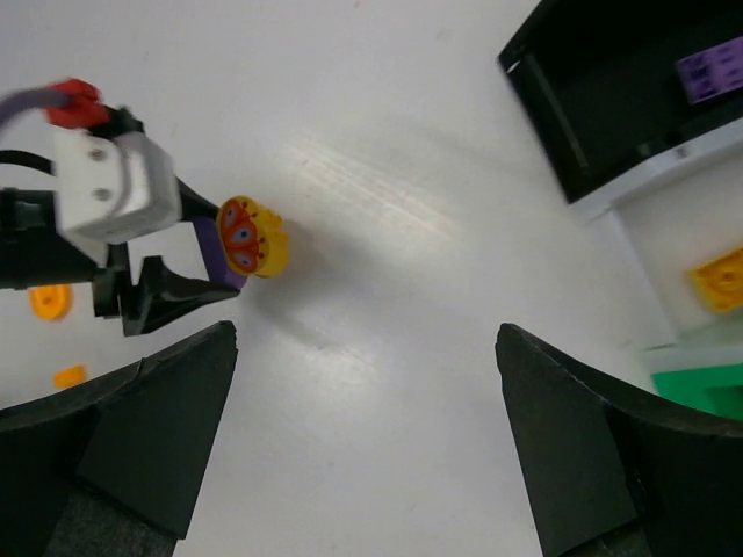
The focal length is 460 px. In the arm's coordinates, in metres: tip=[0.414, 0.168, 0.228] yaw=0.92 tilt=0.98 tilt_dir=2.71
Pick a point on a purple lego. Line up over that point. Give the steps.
Purple lego: pixel (711, 70)
Where the gripper would land: (463, 317)
Offset right in the image ≈ 0.165 m
Offset up in the image ≈ 0.161 m
Image right, in the arm's axes = (cos(yaw), sin(yaw)) = (cos(0.92), sin(0.92)) = (0.606, 0.796)
Image up, in the arm's axes = (-sin(yaw), cos(yaw)) = (-0.796, 0.606)
Move = offset right · image right + offset up · image up = 0.165 · (0.606, 0.796) + 0.161 · (-0.796, 0.606) = (-0.028, 0.229) m
Goal = tip + move = (0.414, 0.168) + (-0.028, 0.229) = (0.386, 0.397) m
Distance to move = √((-0.028)² + 0.229²) = 0.231 m
Lined up before the move (within 0.02 m)? 0.231 ≥ 0.02, so no
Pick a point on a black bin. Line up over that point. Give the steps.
Black bin: pixel (604, 128)
Where the gripper would land: (463, 317)
Offset right in the image ≈ 0.104 m
Offset up in the image ≈ 0.137 m
Image right, in the arm's axes = (cos(yaw), sin(yaw)) = (cos(0.92), sin(0.92)) = (0.606, 0.796)
Image up, in the arm's axes = (-sin(yaw), cos(yaw)) = (-0.796, 0.606)
Move = offset right · image right + offset up · image up = 0.104 · (0.606, 0.796) + 0.137 · (-0.796, 0.606) = (-0.046, 0.166) m
Goal = tip + move = (0.414, 0.168) + (-0.046, 0.166) = (0.368, 0.334) m
Distance to move = √((-0.046)² + 0.166²) = 0.172 m
Lined up before the move (within 0.02 m)? 0.172 ≥ 0.02, so no
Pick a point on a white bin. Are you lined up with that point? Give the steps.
White bin: pixel (679, 219)
Where the gripper would land: (463, 317)
Offset right in the image ≈ 0.150 m
Offset up in the image ≈ 0.067 m
Image right, in the arm's axes = (cos(yaw), sin(yaw)) = (cos(0.92), sin(0.92)) = (0.606, 0.796)
Image up, in the arm's axes = (-sin(yaw), cos(yaw)) = (-0.796, 0.606)
Move = offset right · image right + offset up · image up = 0.150 · (0.606, 0.796) + 0.067 · (-0.796, 0.606) = (0.038, 0.160) m
Goal = tip + move = (0.414, 0.168) + (0.038, 0.160) = (0.452, 0.328) m
Distance to move = √(0.038² + 0.160²) = 0.164 m
Lined up (within 0.02 m)? 0.164 ≥ 0.02, so no
